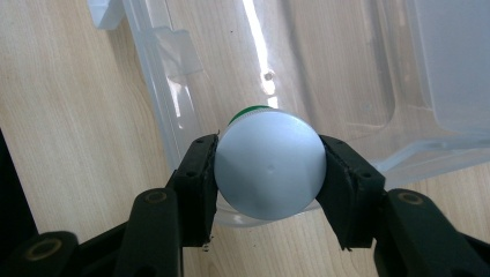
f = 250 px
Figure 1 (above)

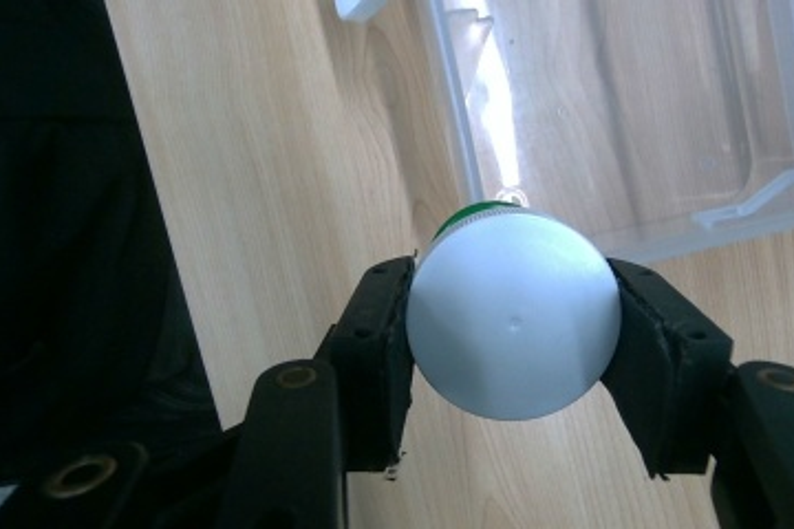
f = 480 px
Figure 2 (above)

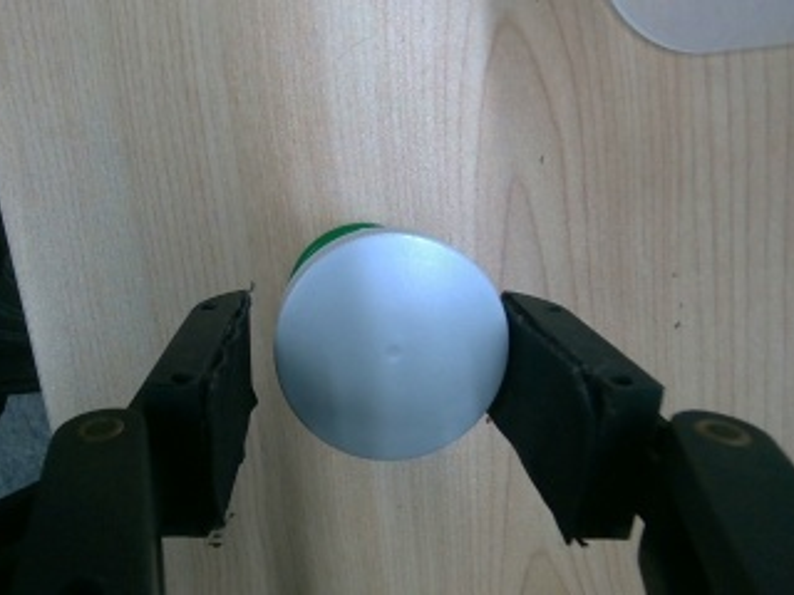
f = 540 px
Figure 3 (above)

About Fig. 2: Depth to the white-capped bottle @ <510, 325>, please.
About 3.3 in
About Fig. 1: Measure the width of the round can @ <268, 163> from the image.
About 1.5 in
